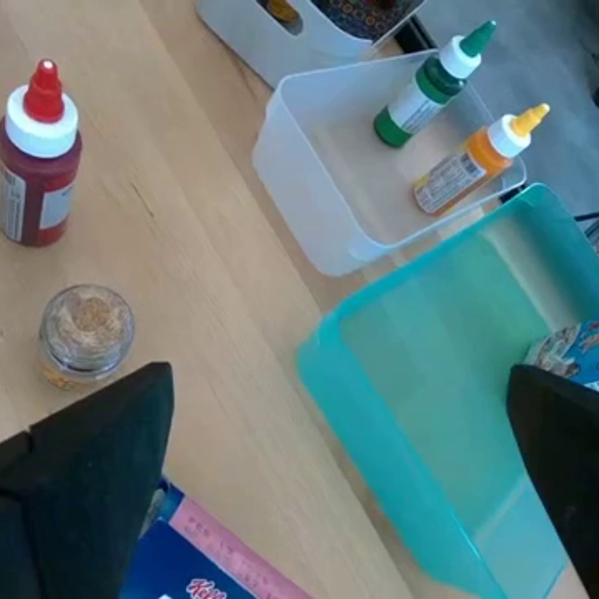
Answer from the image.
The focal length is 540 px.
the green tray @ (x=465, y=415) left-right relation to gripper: right
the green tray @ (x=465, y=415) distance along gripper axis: 23.7 cm
